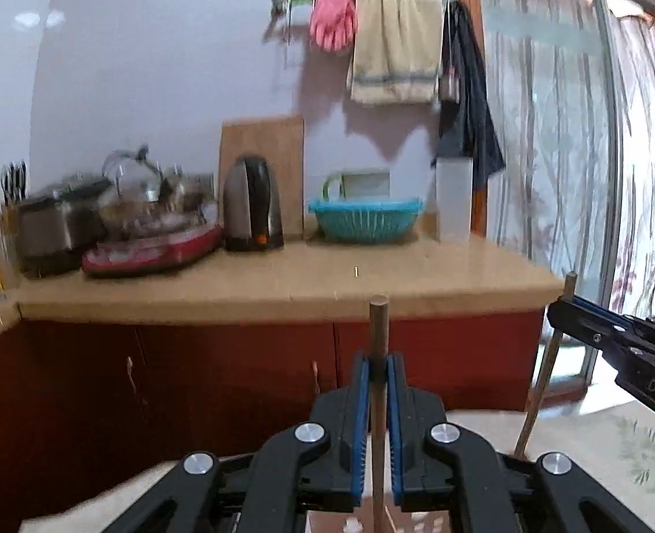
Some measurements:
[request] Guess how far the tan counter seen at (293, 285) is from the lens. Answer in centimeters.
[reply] Maybe 59 centimeters.
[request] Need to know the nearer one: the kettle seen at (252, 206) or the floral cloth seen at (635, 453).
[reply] The floral cloth is closer.
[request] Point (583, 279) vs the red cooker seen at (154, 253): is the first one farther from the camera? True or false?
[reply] True
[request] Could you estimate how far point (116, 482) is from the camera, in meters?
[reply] About 0.67 meters from the camera.
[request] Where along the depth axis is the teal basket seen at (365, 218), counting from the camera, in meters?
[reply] Estimated at 0.79 meters.
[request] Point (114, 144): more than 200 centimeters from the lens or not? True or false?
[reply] False
